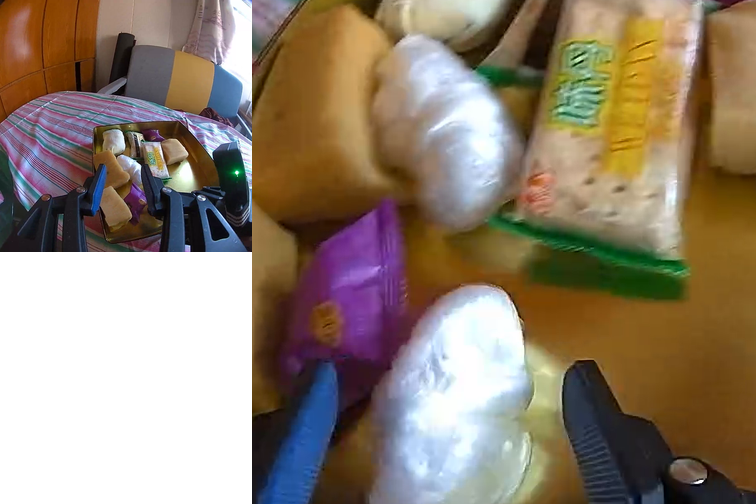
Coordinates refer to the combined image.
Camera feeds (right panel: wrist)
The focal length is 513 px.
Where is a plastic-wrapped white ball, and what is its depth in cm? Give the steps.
Position in the image: (441, 145)
Endpoints: (393, 168), (493, 91)
Size in pixels = √((493 - 393)² + (168 - 91)²) = 126 px
Physical size ≈ 4.2 cm
Distance = focal length · physical size / size in pixels = 513 · 4.2 / 126 = 17.1 cm
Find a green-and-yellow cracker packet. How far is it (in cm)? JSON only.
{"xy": [617, 118], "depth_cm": 14.6}
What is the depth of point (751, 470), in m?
0.116
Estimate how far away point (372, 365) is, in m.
0.128
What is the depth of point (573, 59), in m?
0.156
